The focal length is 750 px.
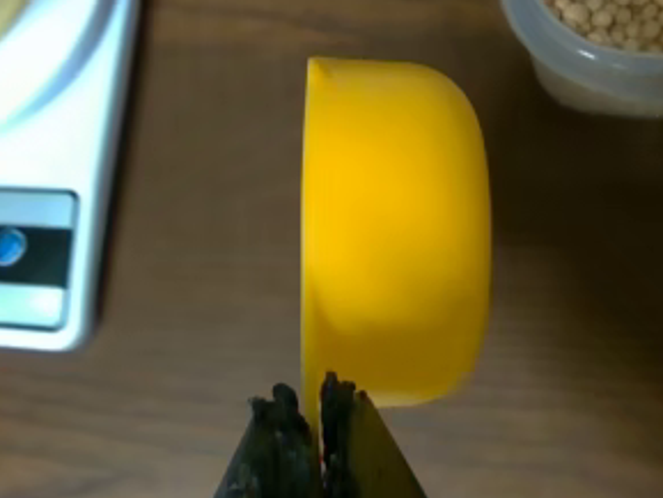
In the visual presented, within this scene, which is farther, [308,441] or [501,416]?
[501,416]

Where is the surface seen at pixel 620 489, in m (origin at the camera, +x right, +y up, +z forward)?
(0.097, -0.081, 0.262)

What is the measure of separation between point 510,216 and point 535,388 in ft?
0.21

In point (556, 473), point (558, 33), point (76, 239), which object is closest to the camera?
point (558, 33)

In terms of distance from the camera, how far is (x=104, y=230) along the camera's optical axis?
0.31 metres

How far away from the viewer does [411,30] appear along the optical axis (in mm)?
311

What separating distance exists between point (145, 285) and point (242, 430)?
6.9 centimetres

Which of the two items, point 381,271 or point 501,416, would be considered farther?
point 501,416

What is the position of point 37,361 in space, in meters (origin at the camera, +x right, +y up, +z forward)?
(-0.118, -0.045, 0.297)

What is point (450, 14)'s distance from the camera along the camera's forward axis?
311 millimetres

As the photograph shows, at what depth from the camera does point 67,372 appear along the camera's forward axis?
0.29 metres

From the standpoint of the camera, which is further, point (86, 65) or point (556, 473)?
point (86, 65)

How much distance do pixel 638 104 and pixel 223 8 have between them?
0.18 m

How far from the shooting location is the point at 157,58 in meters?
0.32

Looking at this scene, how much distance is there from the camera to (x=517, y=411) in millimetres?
271

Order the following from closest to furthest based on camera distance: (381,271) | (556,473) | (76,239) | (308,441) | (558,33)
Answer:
1. (308,441)
2. (381,271)
3. (558,33)
4. (556,473)
5. (76,239)

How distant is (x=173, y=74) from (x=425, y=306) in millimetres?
243

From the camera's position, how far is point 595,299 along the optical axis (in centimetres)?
27.7

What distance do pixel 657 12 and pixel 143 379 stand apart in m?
0.23

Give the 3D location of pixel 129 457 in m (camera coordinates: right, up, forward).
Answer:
(-0.077, -0.079, 0.284)

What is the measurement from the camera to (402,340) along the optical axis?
109 millimetres

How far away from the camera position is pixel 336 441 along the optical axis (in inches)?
3.15

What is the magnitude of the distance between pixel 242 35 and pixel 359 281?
241mm
